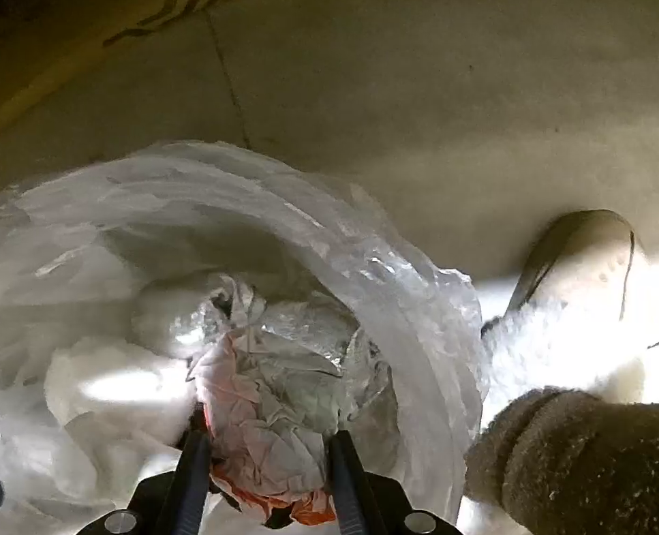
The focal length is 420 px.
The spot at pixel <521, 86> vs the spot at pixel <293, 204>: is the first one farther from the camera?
yes
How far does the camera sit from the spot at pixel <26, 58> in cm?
27.8 centimeters
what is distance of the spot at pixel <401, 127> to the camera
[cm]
31.0 centimeters
